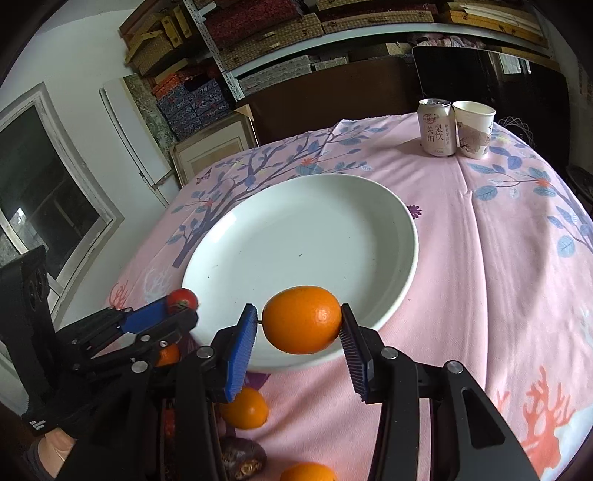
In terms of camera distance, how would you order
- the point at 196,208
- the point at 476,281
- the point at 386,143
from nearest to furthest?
the point at 476,281 < the point at 386,143 < the point at 196,208

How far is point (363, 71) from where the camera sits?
764 millimetres

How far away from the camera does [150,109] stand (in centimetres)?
108.4

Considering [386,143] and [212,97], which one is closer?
[386,143]

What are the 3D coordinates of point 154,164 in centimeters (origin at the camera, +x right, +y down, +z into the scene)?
(-95.5, -58.1, 121.5)

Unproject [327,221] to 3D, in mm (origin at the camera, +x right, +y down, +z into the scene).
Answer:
(35, -37, 271)

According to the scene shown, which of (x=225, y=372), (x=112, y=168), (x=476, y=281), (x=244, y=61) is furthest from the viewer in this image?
(x=112, y=168)

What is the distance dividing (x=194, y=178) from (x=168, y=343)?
641 mm

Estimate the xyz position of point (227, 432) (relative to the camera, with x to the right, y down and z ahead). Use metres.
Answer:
(-0.062, 0.158, 0.146)

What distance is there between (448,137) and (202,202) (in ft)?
1.661

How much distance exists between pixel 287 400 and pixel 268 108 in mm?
1235

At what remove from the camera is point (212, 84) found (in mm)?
1011

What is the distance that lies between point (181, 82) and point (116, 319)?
62.13 inches

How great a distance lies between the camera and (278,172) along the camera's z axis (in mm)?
438

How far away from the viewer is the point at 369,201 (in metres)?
0.250

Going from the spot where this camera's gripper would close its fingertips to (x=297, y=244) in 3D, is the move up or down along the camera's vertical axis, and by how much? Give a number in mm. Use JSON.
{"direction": "up", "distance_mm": 46}

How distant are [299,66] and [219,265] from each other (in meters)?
1.110

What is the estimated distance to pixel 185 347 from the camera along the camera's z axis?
22.3cm

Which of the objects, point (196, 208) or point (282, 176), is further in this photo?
point (196, 208)

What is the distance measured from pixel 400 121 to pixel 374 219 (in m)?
0.354

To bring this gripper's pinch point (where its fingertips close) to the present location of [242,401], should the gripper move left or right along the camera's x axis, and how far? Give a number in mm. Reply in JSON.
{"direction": "left", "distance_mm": 41}

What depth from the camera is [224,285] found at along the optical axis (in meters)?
0.257

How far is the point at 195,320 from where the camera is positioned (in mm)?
161

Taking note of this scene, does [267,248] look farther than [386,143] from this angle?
No

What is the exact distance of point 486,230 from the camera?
0.182 m

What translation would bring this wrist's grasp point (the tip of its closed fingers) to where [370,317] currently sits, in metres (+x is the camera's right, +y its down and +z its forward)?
(0.053, 0.012, 0.030)

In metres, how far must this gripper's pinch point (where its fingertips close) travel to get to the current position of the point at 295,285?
0.098
